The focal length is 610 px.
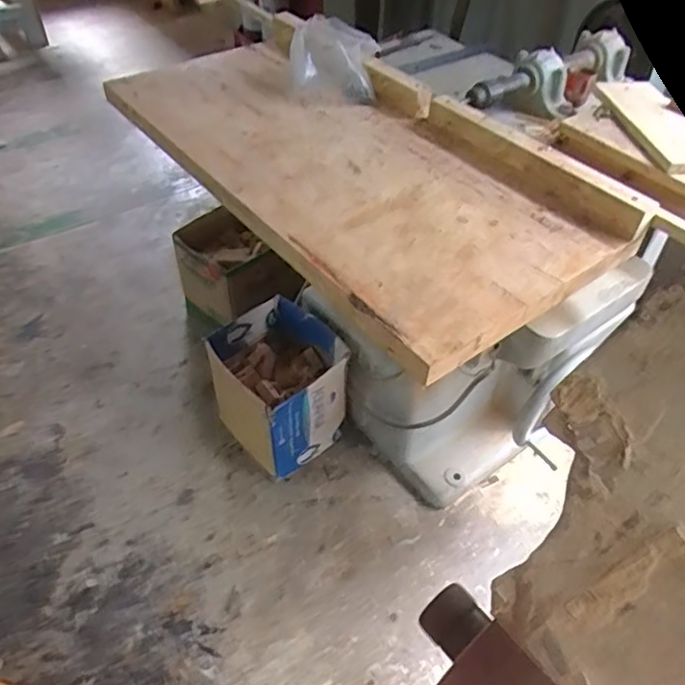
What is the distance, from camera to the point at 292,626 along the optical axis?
1.278 meters

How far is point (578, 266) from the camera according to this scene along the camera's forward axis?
33.25 inches

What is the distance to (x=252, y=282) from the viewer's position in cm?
169.7

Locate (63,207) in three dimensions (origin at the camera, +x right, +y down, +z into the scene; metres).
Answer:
(-1.039, -0.503, 2.253)

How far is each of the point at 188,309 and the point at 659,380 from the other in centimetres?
164.5

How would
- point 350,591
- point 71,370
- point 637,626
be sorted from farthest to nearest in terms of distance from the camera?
point 71,370 > point 350,591 > point 637,626

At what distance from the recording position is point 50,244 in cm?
204.9

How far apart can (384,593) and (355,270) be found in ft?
2.684

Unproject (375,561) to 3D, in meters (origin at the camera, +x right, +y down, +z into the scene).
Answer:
(0.076, 0.500, 1.385)

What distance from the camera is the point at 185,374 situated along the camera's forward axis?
5.715 ft

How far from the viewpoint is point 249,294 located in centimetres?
170.2

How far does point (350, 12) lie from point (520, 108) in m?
1.310

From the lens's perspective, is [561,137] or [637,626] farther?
[561,137]

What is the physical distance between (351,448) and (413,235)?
84.0cm

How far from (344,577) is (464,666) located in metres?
1.062

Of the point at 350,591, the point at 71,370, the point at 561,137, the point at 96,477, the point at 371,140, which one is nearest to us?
the point at 371,140

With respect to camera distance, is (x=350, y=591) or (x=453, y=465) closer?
(x=350, y=591)

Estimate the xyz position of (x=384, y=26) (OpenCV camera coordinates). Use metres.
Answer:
(0.157, -1.188, 2.277)

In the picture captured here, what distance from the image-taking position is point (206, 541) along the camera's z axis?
1.393m

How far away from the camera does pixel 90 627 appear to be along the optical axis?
1.262 meters

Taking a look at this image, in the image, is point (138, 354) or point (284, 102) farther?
point (138, 354)

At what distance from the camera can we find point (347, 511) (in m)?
1.476

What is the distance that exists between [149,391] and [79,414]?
0.619 feet
